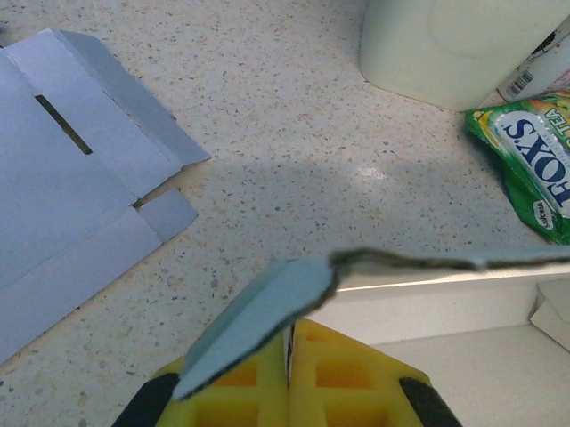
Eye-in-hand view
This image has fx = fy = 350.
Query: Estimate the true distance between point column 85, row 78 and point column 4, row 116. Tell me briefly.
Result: About 4.9 centimetres apart.
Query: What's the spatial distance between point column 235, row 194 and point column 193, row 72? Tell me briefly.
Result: Just about 11.4 centimetres.
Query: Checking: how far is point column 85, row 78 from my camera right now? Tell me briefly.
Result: Its depth is about 21.3 centimetres.
